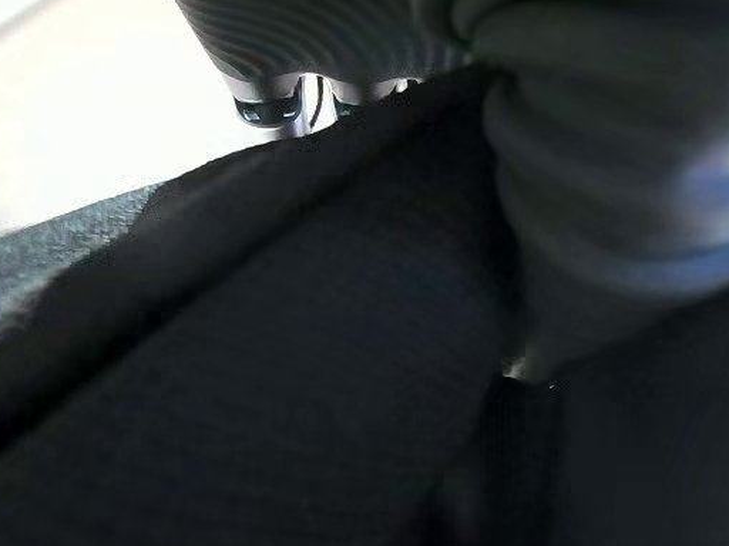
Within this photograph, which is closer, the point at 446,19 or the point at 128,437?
the point at 128,437

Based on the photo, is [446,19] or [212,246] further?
[446,19]

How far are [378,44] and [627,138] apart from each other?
41mm

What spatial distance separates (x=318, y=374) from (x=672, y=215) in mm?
58

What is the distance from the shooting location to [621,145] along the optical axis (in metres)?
0.062

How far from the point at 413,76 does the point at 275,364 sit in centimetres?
5.4

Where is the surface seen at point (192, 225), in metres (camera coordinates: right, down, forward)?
(-0.016, -0.004, 0.043)

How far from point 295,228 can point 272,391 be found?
0.026 metres

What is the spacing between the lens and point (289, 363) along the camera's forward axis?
7.1cm

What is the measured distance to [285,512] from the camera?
61mm

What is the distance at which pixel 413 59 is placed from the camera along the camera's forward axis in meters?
0.075

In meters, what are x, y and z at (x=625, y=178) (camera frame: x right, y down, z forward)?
(0.038, -0.014, 0.063)

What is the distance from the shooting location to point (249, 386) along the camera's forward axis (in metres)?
0.066

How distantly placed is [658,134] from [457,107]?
0.034 meters

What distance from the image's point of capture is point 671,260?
0.194 feet

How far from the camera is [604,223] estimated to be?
6.7 cm

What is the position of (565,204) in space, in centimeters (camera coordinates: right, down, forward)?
(3.3, -1.1, 7.1)

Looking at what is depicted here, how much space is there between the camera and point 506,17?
64 millimetres

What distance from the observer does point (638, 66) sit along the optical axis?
54mm
